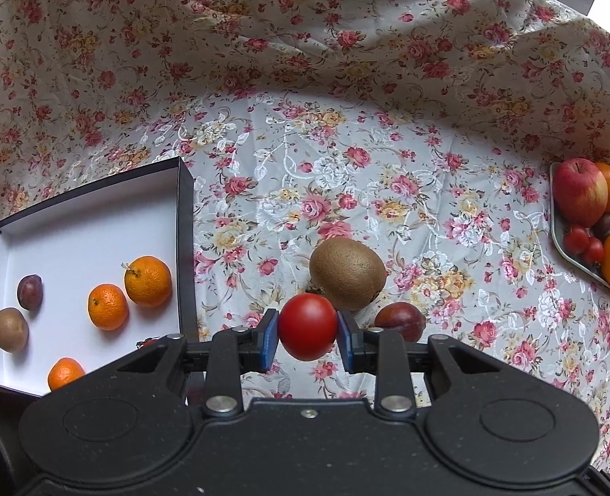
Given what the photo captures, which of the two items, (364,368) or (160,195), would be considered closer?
(364,368)

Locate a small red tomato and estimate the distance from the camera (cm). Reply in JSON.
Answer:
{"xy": [307, 326], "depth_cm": 13.1}

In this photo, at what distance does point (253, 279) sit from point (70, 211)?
9.17 inches

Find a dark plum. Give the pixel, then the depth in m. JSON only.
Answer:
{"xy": [399, 321], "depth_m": 0.194}

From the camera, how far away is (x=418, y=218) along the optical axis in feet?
0.83

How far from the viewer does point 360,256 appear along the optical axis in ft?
0.66

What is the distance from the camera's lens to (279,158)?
11.17 inches

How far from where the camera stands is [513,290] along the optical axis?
22.4 centimetres

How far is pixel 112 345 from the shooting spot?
0.21 metres

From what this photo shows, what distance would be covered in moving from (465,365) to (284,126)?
0.29 m

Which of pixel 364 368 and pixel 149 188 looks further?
pixel 149 188

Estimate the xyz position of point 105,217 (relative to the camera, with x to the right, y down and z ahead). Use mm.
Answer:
(-210, -32, 262)

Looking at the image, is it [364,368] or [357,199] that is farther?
[357,199]

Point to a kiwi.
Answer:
(10, 329)

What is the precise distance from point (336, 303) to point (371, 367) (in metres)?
0.11

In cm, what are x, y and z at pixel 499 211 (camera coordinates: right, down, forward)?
(19.8, -3.8, 25.5)

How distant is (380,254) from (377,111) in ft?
0.57

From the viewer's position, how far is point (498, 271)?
231mm

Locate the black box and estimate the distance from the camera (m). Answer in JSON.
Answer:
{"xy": [184, 242], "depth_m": 0.222}

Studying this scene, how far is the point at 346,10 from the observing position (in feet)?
0.81

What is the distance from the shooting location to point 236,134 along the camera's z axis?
0.983 feet
